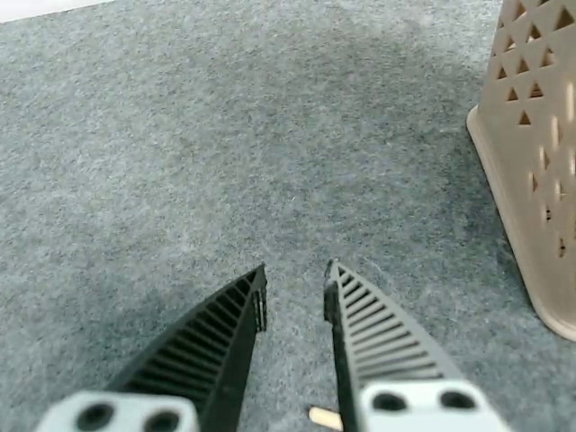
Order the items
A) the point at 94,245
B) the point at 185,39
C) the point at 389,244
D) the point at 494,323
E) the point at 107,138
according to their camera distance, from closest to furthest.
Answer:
the point at 494,323, the point at 389,244, the point at 94,245, the point at 107,138, the point at 185,39

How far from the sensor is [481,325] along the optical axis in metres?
0.173

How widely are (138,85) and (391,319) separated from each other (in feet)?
0.928

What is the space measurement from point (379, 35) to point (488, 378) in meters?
0.235

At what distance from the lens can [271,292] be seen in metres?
0.199

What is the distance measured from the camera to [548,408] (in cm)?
15.3

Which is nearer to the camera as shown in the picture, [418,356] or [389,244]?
[418,356]

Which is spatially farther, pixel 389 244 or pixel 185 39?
pixel 185 39

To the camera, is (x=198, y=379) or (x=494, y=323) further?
(x=494, y=323)

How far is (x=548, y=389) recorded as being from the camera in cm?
15.6

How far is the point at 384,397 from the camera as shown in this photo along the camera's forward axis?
0.235 feet

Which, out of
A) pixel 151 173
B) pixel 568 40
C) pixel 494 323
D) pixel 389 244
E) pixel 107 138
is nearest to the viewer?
pixel 568 40

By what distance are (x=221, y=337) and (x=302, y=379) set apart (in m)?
0.089

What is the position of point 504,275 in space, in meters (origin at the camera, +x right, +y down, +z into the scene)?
(0.098, 0.027, 0.183)

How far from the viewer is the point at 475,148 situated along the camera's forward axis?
224mm

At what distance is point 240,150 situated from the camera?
0.835 ft

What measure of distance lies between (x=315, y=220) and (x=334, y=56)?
138mm

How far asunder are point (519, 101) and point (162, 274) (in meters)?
0.187

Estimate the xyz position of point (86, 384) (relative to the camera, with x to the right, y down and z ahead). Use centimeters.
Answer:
(-9.4, 7.9, 19.1)

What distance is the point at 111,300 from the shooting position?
0.700 ft

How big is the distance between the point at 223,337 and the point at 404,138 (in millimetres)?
179

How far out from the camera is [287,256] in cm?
20.8

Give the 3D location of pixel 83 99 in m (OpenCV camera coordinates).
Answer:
(-0.155, -0.089, 0.312)
